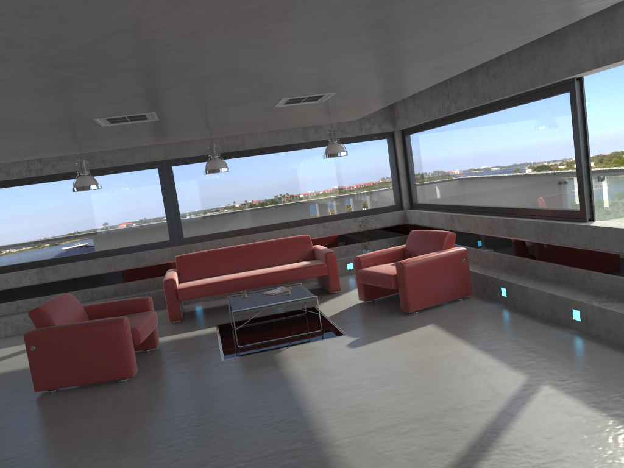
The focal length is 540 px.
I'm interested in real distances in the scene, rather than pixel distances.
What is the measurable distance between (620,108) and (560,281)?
15890 millimetres

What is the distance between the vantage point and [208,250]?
8775 mm

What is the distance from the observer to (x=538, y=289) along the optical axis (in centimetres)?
582

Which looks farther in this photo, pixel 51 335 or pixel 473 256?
pixel 473 256

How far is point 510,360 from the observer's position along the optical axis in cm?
476

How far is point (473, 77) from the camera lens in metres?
7.13

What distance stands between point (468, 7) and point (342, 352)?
11.9ft

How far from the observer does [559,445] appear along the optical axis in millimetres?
3324

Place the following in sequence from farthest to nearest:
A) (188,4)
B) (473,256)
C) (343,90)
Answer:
1. (473,256)
2. (343,90)
3. (188,4)

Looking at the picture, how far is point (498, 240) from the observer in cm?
717

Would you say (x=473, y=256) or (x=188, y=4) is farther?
(x=473, y=256)

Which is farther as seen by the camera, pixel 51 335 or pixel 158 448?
pixel 51 335

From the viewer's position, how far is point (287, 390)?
4.78 metres

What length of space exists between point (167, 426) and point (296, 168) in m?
6.18

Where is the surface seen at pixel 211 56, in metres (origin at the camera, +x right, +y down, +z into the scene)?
(-0.61, -1.08, 3.30)

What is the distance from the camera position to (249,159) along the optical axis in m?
9.66

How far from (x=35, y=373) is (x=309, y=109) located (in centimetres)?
420

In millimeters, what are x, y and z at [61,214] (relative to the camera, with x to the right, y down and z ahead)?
(-4192, -332, 9055)

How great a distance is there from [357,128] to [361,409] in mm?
6578

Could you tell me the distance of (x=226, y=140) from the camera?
9393mm

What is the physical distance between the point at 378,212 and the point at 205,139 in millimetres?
3419

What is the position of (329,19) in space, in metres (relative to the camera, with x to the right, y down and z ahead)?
(0.09, -1.13, 2.86)

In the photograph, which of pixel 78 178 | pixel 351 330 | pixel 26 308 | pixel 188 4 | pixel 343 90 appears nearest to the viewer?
pixel 188 4
